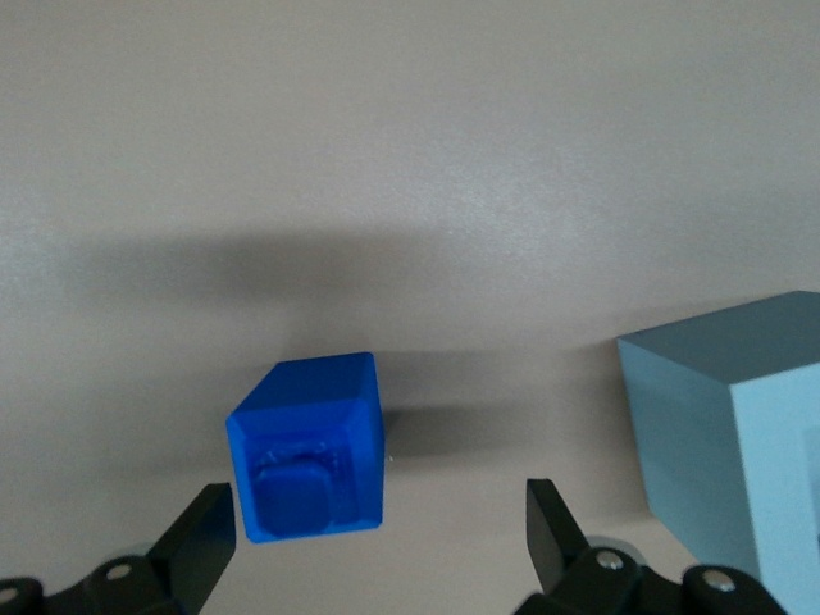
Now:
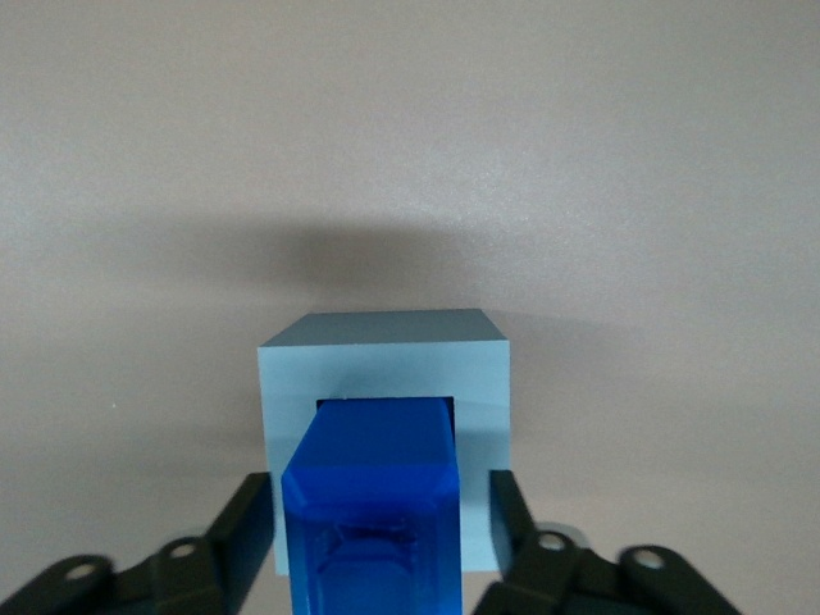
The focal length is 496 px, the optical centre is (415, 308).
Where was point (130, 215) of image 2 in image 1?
[401, 247]
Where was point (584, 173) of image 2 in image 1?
out of view
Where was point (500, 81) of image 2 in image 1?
[800, 46]
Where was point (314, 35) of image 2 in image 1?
[594, 20]
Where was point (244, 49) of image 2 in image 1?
[518, 44]
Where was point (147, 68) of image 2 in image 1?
[411, 78]
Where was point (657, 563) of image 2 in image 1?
on the gripper
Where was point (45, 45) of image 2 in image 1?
[294, 67]
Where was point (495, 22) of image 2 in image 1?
out of view
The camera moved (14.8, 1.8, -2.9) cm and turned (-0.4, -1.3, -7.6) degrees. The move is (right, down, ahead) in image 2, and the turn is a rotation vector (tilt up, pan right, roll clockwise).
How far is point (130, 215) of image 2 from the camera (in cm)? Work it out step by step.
Match in image 1: (401, 247)
Lens distortion: small
Without the rotation = (401, 247) rotated by (0.4, 1.3, 7.6) degrees = (421, 243)
Disparity in x = 421 − 130 = 291 px
Pixels from centre = 421 − 415 = 6 px
Depth = (focal length × move right − pixels from centre × move ahead) ÷ disparity = (496 × 14.8 − 6 × (-2.9)) ÷ 291 = (7340.8 − (-17.4)) ÷ 291 = 7358.2 ÷ 291 = 25.3 cm
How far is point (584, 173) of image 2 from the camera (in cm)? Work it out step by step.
Match in image 1: out of view, so can't triangulate
Depth ≈ 24.7 cm
